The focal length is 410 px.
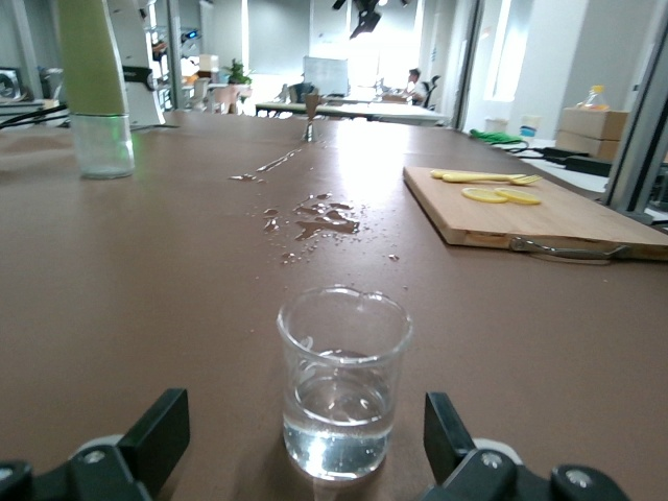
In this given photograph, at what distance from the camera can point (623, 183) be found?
53.0cm

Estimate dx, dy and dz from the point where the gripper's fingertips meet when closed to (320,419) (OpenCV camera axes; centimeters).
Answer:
(0.4, 1.1, 0.8)

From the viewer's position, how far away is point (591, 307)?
11.52 inches

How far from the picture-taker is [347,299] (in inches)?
10.94

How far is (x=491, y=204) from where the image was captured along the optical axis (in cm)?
48.2

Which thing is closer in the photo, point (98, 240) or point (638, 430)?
point (638, 430)

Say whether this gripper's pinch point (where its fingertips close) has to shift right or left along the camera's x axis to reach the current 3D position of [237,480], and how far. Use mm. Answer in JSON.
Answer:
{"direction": "left", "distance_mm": 26}

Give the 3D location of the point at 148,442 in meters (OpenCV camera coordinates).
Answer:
(-0.054, 0.055, 0.116)

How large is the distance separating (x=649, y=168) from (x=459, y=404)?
504mm

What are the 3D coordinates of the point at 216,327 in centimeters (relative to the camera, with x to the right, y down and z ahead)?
(-7.2, 4.5, 24.0)

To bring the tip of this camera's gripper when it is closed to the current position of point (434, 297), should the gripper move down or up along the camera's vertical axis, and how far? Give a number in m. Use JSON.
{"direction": "up", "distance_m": 0.027}

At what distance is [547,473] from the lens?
15.9cm

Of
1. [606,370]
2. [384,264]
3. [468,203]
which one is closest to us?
[606,370]

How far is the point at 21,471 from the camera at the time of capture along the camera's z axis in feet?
0.31

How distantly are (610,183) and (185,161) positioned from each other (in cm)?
66.2

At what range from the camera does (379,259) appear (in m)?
0.35

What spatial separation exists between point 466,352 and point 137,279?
22.9 cm

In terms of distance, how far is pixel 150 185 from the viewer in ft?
1.76

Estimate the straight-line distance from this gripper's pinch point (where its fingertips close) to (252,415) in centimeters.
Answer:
3.3

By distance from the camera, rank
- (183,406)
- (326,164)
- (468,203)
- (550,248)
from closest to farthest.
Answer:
1. (183,406)
2. (550,248)
3. (468,203)
4. (326,164)

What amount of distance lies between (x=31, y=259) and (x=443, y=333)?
311 millimetres

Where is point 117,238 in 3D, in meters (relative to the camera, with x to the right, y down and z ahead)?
(-0.196, -0.012, 0.358)

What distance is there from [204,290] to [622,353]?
0.27m

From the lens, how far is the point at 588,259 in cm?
37.9

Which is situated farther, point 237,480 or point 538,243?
point 538,243

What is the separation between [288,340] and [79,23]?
51.7cm

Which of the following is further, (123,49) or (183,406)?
(123,49)
